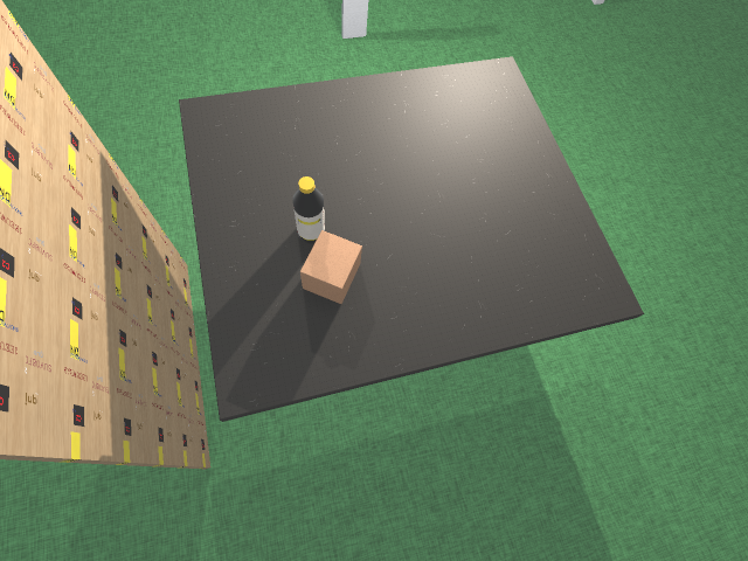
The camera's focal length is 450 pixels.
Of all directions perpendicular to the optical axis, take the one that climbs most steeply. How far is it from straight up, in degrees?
About 66°.

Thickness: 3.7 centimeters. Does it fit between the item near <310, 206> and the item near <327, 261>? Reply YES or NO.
NO.

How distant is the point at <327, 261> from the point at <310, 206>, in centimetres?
About 11.4 centimeters.

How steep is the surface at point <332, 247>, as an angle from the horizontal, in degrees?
About 0°.

